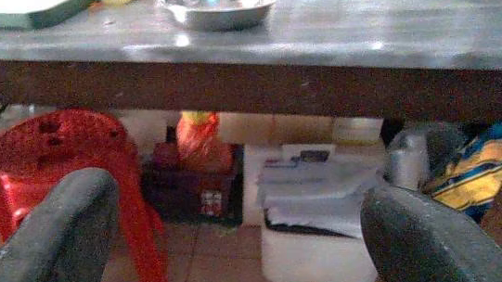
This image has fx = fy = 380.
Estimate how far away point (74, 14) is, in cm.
55.6
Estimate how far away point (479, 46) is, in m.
0.384
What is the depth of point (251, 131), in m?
1.015
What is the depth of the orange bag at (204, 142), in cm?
109.8
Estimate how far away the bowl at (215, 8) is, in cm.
47.1
